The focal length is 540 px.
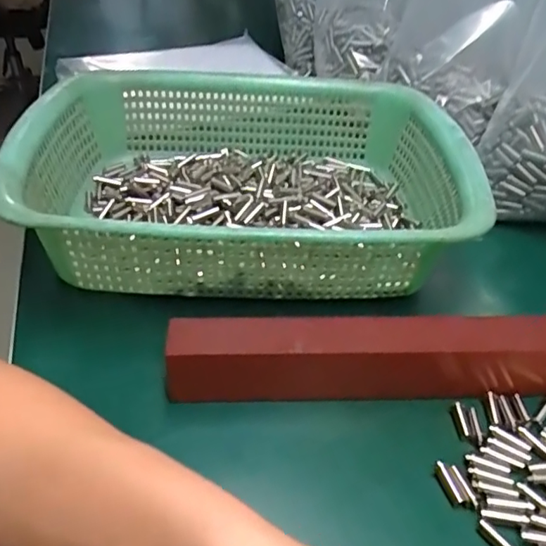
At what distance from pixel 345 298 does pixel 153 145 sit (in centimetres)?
23.4

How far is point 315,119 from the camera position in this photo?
466mm

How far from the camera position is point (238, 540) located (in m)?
0.16

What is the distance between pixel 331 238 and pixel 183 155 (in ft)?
0.76

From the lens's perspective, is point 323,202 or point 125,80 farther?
point 125,80

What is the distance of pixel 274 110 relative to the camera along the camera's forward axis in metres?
0.47

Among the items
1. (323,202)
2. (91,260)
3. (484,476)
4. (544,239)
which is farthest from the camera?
(544,239)

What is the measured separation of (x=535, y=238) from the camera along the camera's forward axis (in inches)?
17.20

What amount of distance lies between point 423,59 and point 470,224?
0.24m

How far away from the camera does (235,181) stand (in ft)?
1.28

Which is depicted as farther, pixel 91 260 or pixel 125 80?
pixel 125 80

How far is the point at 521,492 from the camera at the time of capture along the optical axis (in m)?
0.25

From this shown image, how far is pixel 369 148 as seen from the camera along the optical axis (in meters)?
0.47

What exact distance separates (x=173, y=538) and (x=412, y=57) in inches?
17.33

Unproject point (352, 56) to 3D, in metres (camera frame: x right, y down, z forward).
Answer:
(0.081, -0.223, 0.562)

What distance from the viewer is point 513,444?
27.2cm

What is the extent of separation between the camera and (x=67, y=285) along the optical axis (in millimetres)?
340

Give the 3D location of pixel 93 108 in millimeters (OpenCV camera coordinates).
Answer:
(-151, -138, 460)

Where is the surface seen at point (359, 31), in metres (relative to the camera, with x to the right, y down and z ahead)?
(0.089, -0.248, 0.561)

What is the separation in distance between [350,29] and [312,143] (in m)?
0.17

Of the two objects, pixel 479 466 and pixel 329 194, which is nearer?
pixel 479 466

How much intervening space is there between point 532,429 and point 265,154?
1.011ft

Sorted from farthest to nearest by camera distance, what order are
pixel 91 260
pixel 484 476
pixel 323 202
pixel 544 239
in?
pixel 544 239, pixel 323 202, pixel 91 260, pixel 484 476
